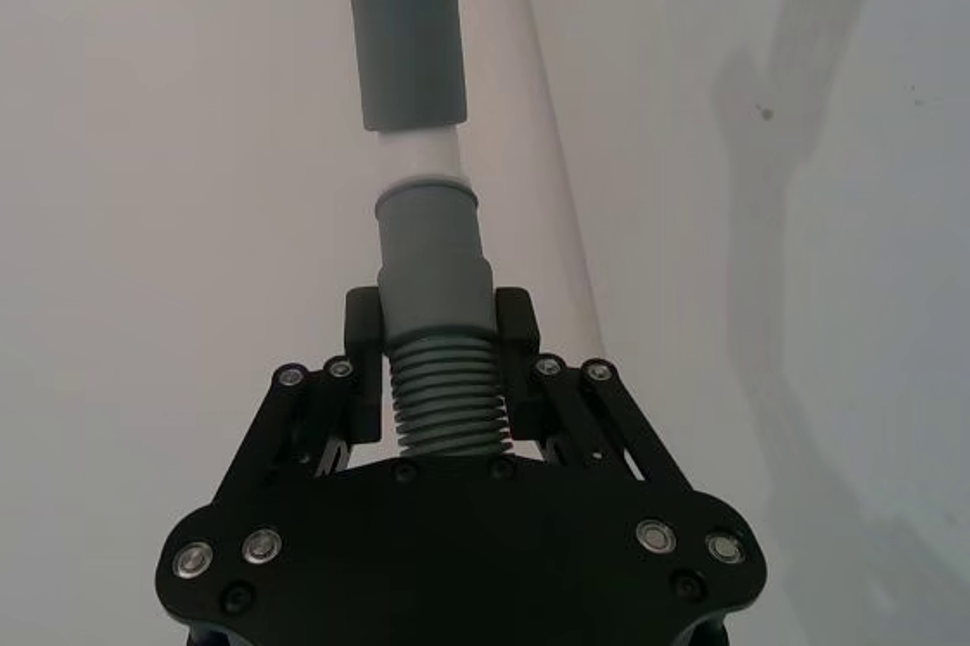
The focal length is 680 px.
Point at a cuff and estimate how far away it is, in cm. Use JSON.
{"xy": [408, 50], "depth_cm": 16.6}
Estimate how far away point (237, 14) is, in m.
0.456
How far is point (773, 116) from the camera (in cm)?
25.2
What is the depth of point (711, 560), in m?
0.102
